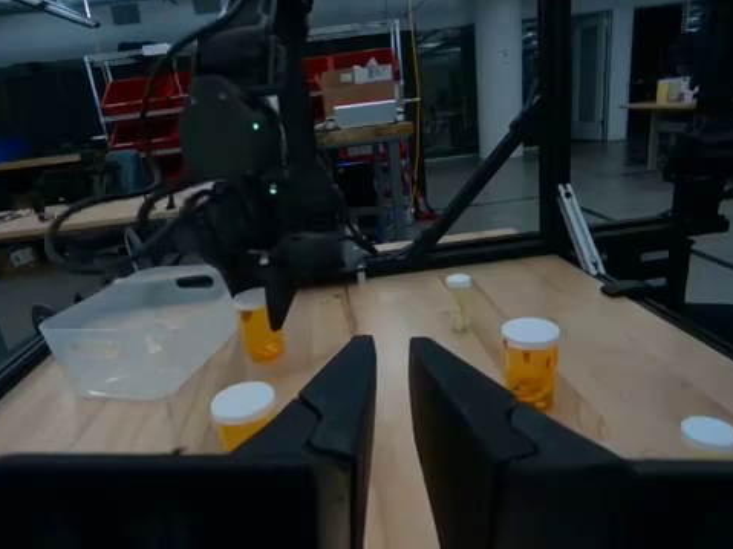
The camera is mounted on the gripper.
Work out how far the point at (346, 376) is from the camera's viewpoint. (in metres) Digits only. 0.083
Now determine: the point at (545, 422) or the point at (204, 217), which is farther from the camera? point at (204, 217)
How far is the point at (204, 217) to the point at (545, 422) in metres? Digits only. 0.410
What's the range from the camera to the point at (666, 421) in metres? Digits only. 0.383
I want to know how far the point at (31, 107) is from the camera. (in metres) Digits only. 4.407
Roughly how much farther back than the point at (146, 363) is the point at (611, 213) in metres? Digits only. 2.929
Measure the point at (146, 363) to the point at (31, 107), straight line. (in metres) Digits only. 5.111
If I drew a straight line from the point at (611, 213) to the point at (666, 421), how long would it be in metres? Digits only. 3.389
